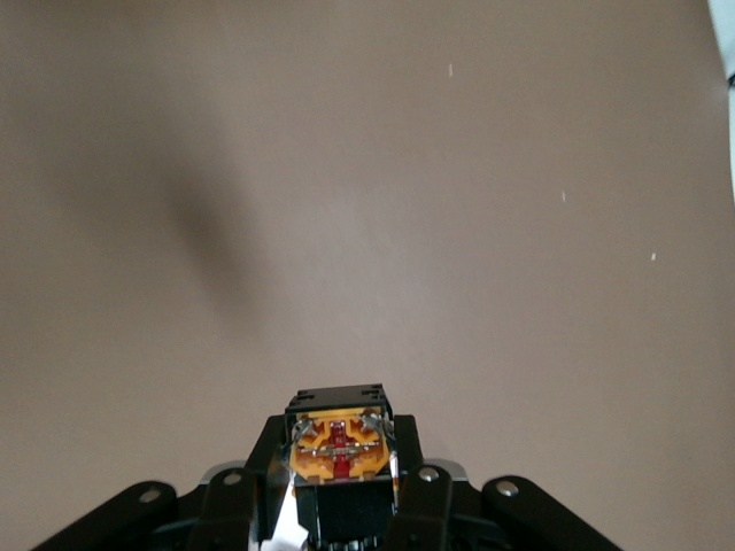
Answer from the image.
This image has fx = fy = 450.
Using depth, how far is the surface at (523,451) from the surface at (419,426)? about 4.8in
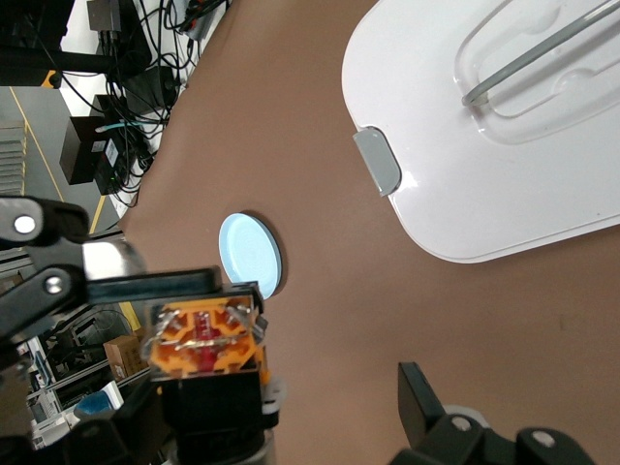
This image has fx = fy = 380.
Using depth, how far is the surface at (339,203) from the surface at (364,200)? about 1.9in
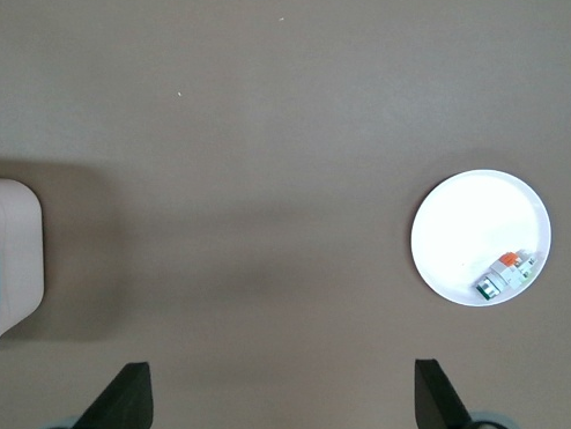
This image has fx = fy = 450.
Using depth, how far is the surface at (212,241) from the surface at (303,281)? about 5.4in
